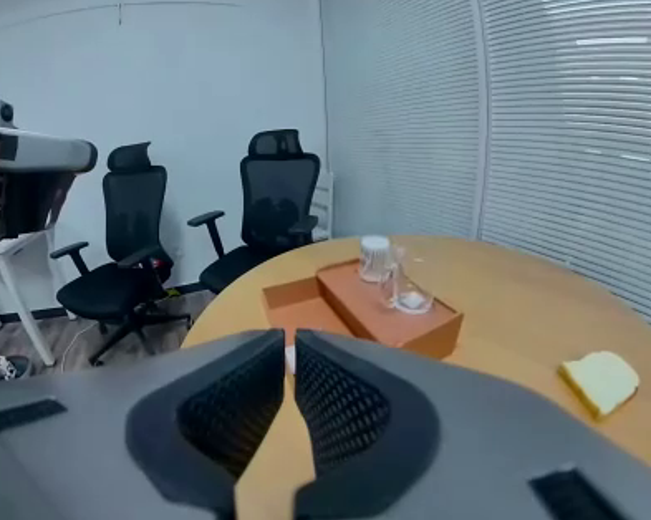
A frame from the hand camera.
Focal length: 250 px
> Let me know the depth of the box at <368, 300>. Tell me briefly.
423 mm or so.
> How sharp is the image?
Slightly soft and blurry
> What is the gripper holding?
Nothing clearly visible
> Is the surface at <352, 128> farther from the camera than the surface at <520, 221>? Write 1 for yes and 0 for no.
1
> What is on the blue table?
The table isn't blue but a light wood or tan colour, and it holds an orange-brown box, cups and what looks like a slice of bread.
> camera to the surface at <125, 33> distance pls
Tell me briefly.
The camera is 850 mm from the surface at <125, 33>.
